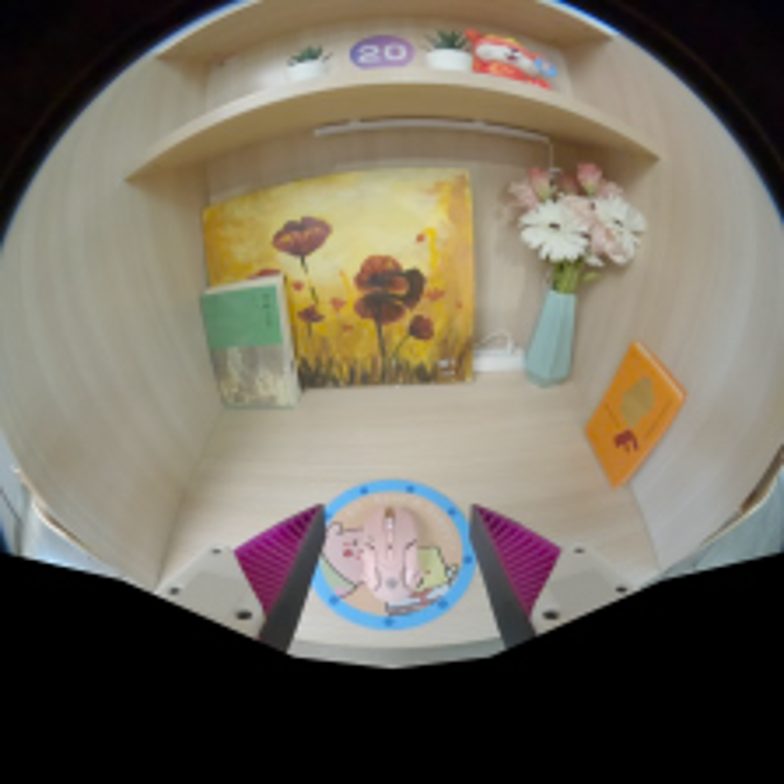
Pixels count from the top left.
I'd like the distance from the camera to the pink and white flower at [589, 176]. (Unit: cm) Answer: 29
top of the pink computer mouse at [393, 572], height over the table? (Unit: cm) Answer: 4
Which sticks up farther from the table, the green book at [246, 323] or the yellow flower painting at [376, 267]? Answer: yellow flower painting
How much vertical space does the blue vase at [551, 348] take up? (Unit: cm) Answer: 19
